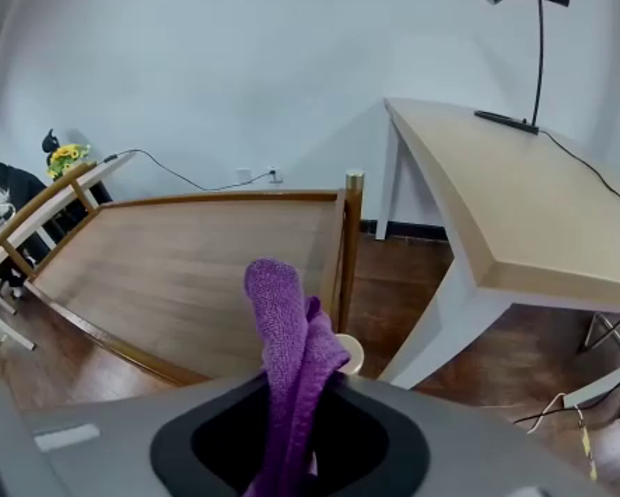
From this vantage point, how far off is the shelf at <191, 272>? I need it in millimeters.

The camera is 222 mm from the shelf at <191, 272>.

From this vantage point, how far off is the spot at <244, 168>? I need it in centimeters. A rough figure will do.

The depth is 114 cm.

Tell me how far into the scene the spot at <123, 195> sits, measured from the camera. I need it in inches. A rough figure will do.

60 in, roughly.

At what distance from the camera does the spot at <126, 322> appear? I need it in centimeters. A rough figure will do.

The camera is 17 cm from the spot at <126, 322>.

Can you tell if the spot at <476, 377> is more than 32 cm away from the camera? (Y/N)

Y

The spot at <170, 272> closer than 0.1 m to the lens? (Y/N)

N

